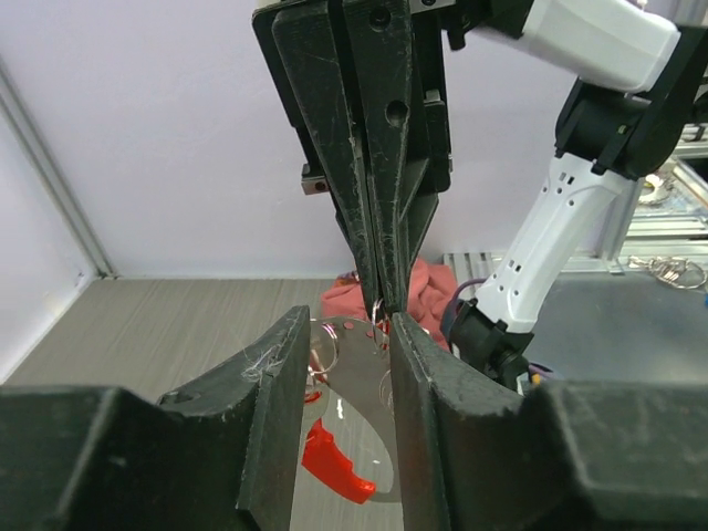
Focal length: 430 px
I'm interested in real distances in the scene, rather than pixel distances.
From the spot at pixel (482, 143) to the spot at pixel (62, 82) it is 69 cm.
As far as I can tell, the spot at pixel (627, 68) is 34 cm from the camera.
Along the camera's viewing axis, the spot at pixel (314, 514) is 49 cm out.
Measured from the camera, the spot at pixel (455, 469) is 6 cm away.
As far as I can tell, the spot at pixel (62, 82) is 70 cm from the camera.
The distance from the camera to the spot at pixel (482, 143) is 70 cm.
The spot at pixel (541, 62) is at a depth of 62 cm.
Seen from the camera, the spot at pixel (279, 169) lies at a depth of 76 cm.
